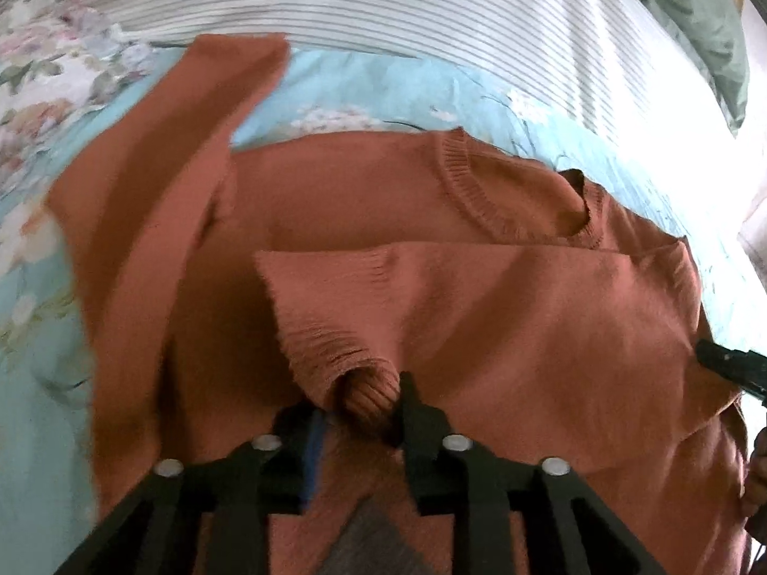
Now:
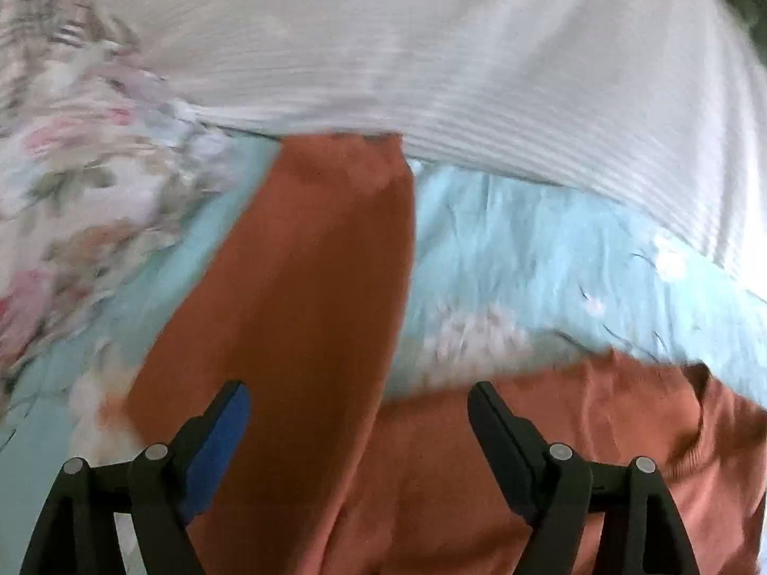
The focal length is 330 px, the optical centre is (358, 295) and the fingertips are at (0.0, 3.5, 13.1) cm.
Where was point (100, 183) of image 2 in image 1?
[50, 73]
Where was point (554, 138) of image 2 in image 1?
[405, 21]
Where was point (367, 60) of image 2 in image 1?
out of view
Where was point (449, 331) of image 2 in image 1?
[312, 118]
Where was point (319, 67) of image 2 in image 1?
out of view
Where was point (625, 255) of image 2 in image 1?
[475, 95]
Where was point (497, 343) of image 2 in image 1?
[353, 124]
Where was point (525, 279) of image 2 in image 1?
[379, 95]
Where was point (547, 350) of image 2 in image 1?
[399, 129]
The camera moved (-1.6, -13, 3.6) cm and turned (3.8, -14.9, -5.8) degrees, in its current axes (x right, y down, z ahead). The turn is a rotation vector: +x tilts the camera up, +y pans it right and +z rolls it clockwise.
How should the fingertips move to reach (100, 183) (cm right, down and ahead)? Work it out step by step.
Match in image 1: (50, 73)
Lens distortion: too large to triangulate
Estimated depth: about 19.9 cm
Right of the camera: about -21.4 cm
Down from the camera: about -9.3 cm
From the fingertips = (right, down, depth) - fingertips = (-21.4, -9.3, 19.9) - (0.0, 3.5, 13.1) = (-21.4, -12.8, 6.8) cm
If I closed now, would that point be between the fingertips? no
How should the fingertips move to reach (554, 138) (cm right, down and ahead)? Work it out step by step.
Match in image 1: (405, 21)
Lens distortion: too large to triangulate
Estimated depth: about 20.9 cm
Right of the camera: about 15.8 cm
Down from the camera: about -12.7 cm
From the fingertips = (right, down, depth) - fingertips = (15.8, -12.7, 20.9) - (0.0, 3.5, 13.1) = (15.8, -16.2, 7.8) cm
If I closed now, would that point be between the fingertips? no
